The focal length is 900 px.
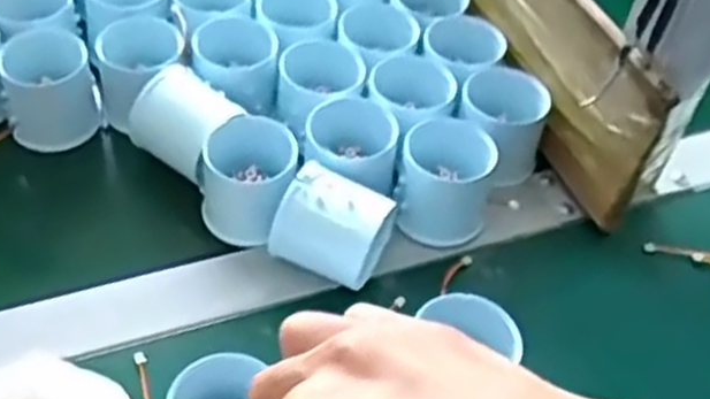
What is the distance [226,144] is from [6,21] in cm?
16.6

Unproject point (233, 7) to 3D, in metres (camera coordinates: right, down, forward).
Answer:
(-0.080, -0.125, 0.586)

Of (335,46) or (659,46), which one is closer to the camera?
(659,46)

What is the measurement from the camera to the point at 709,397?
0.52 metres

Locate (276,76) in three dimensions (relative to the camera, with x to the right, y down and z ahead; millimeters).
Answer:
(-48, -75, 548)

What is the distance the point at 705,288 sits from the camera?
523 millimetres

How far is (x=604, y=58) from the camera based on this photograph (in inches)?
19.84

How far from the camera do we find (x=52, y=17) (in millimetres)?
566

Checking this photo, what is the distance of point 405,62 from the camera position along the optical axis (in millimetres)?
555

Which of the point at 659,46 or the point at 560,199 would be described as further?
the point at 560,199

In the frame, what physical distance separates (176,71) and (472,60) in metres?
0.19

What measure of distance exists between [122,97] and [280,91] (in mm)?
98

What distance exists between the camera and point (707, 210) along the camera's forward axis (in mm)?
573

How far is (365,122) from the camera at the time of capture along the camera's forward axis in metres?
0.53

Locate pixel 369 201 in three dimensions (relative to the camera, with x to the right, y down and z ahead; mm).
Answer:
(8, 1, 473)

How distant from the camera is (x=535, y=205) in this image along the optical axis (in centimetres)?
54.7

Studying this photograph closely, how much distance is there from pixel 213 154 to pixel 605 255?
0.801 feet

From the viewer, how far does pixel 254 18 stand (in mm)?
581

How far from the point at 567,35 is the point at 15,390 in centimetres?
35.7

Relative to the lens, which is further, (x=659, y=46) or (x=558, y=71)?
(x=558, y=71)

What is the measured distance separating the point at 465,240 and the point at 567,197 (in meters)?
0.08
